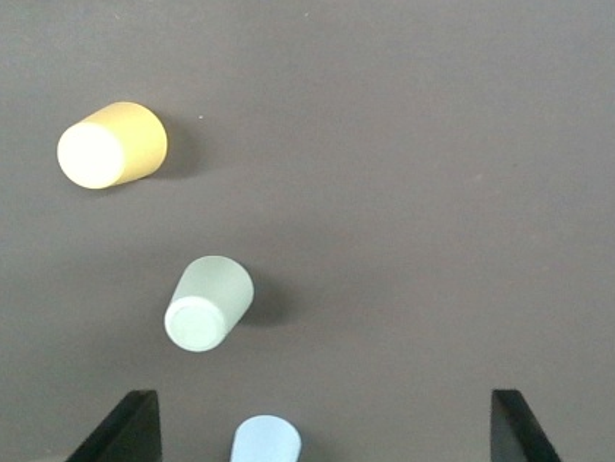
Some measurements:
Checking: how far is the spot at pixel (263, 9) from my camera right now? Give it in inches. Looks like 20 inches.
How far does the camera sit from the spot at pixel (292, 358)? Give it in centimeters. It's about 63 centimeters away.
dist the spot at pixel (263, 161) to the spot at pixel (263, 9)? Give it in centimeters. Approximately 14 centimeters.
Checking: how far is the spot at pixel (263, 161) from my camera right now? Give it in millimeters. 562 millimeters from the camera.
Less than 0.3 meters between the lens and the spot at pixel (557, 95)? no
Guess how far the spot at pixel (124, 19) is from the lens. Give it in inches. Roughly 21 inches from the viewpoint.
